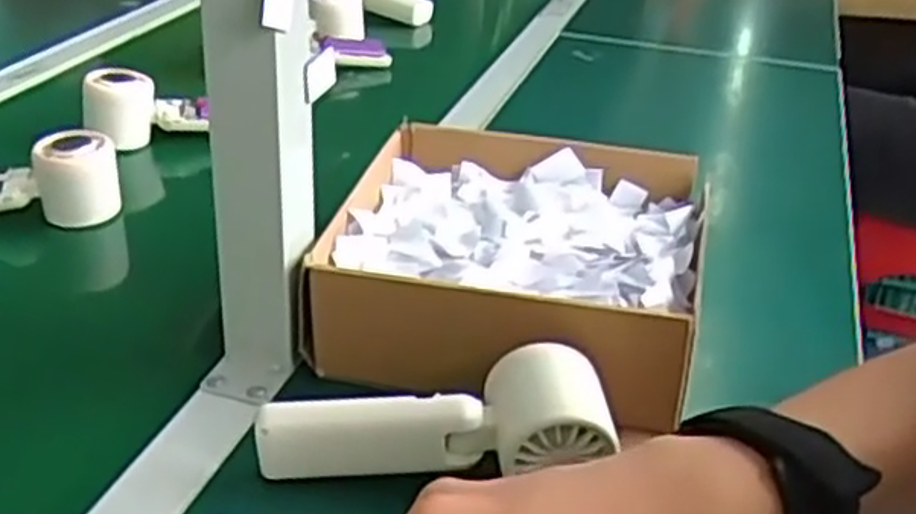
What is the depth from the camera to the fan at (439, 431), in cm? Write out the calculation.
Edges: (256, 456), (605, 395)
Real size across the line of sight ≈ 17.0 cm
Size in pixels = √((605 − 256)² + (456 − 395)²) = 354 px
Focal length ≈ 1010 px
Distance from the camera = focal length × real size / size in pixels = 1010 × 17.0 / 354 = 48.5 cm
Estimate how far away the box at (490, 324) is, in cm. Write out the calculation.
Edges: (300, 314), (695, 314)
Real size across the line of sight ≈ 23.7 cm
Size in pixels = 695 − 300 = 395 px
Distance from the camera = focal length × real size / size in pixels = 1010 × 23.7 / 395 = 60.6 cm
